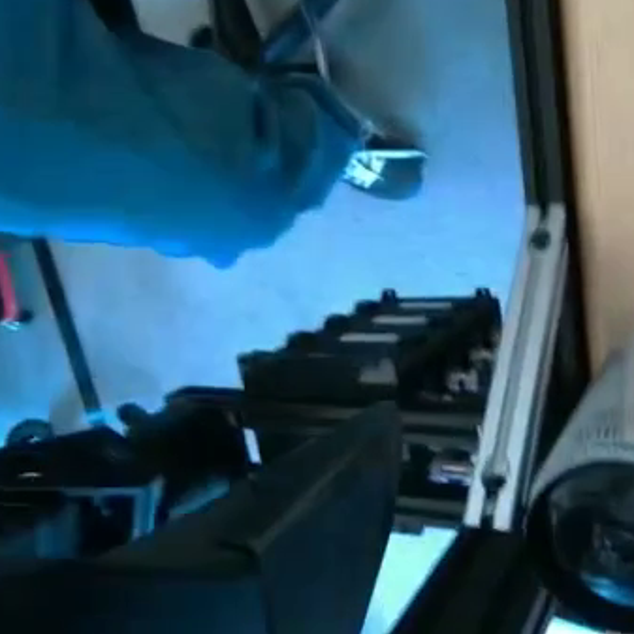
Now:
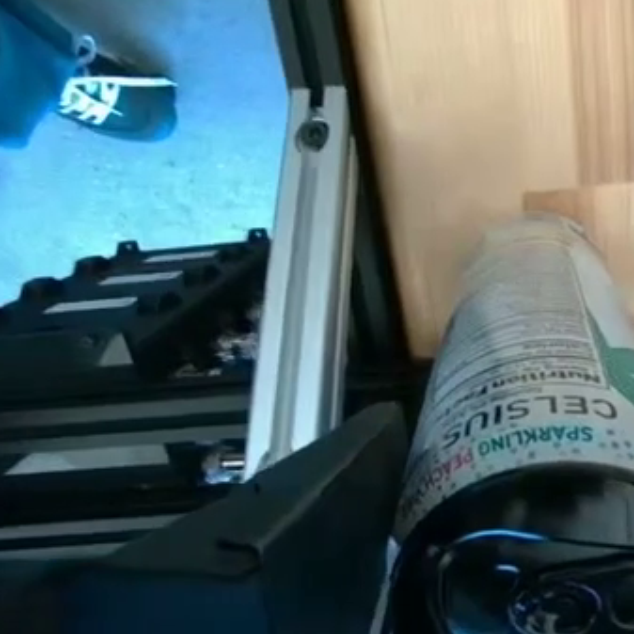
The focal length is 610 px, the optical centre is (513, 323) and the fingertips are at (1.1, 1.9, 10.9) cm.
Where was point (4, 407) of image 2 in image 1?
[320, 402]
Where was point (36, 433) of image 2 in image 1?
[337, 423]
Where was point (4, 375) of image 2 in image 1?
[319, 381]
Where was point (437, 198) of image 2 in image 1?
[624, 288]
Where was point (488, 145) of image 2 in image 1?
out of view
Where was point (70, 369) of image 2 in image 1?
[358, 383]
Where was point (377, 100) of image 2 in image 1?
[586, 214]
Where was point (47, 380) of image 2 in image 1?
[343, 388]
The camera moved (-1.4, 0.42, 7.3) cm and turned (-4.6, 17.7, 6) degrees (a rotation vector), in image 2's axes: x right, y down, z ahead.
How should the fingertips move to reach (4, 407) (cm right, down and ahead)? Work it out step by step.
Same point in image 1: (320, 402)
Lens distortion: small
Without the rotation = (320, 402) rotated by (4.6, -17.7, -6) degrees = (94, 395)
Parallax in x = 94 - 4 = 90 px
Pixels from centre = 94 - 513 = -419 px
Depth = (focal length * move right - pixels from centre * move ahead) / parallax = (610 * (-1.4) - (-419) * 7.3) / 90 = (-854 - (-3058.7)) / 90 = 2204.7 / 90 = 24.5 cm
Right of the camera: about -20.7 cm
Down from the camera: about 3.4 cm
Offset = (right, down, depth) - fingertips = (-20.7, 3.4, 24.5) - (1.1, 1.9, 10.9) = (-21.8, 1.5, 13.6) cm
Between the fingers? no
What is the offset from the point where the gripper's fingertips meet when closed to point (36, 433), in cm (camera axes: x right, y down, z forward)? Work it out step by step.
Same point in image 1: (337, 423)
Lens distortion: small
Without the rotation = (337, 423) rotated by (4.6, -17.7, -6) degrees = (120, 415)
Parallax in x = 120 - 36 = 84 px
Pixels from centre = 120 - 513 = -393 px
Depth = (focal length * move right - pixels from centre * move ahead) / parallax = (610 * (-1.4) - (-393) * 7.3) / 84 = (-854 - (-2868.9)) / 84 = 2014.9 / 84 = 24.0 cm
Right of the camera: about -19.0 cm
Down from the camera: about 4.4 cm
Offset = (right, down, depth) - fingertips = (-19.0, 4.4, 24.0) - (1.1, 1.9, 10.9) = (-20.1, 2.5, 13.1) cm
Between the fingers? no
